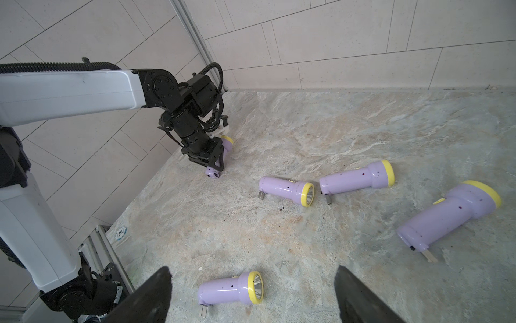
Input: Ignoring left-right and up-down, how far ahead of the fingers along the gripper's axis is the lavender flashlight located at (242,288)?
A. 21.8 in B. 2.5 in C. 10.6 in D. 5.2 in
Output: D.
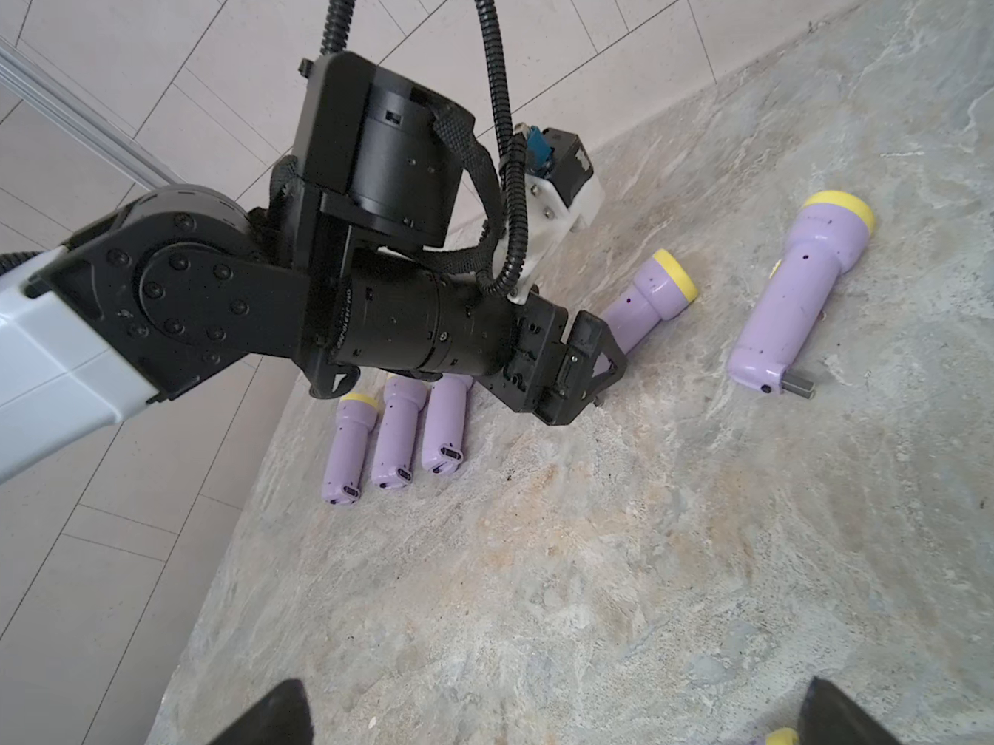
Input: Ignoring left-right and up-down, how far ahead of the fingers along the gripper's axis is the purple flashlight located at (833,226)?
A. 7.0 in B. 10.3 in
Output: B.
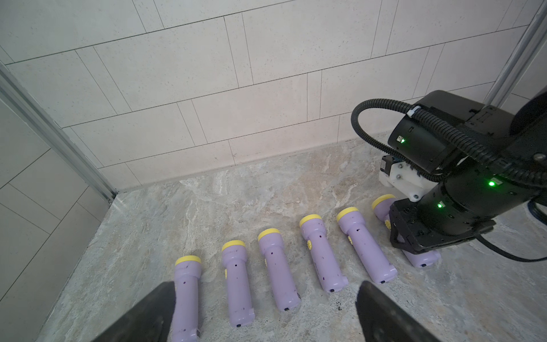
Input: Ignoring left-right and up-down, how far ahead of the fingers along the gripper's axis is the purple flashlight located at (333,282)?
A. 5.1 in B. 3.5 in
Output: A.
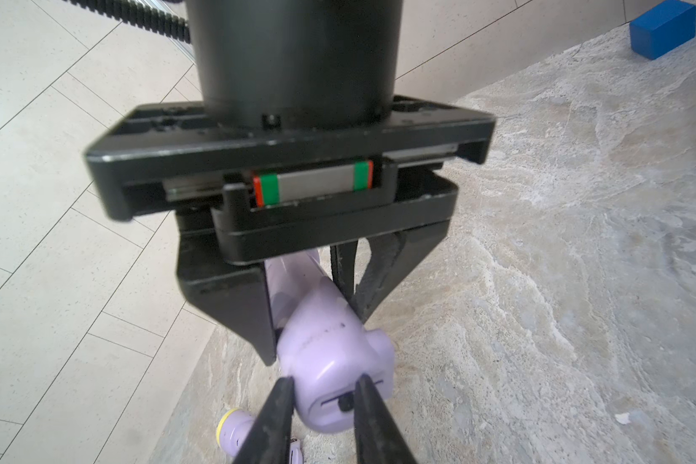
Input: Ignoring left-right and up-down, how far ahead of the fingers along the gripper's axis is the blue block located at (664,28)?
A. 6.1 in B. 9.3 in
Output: B.
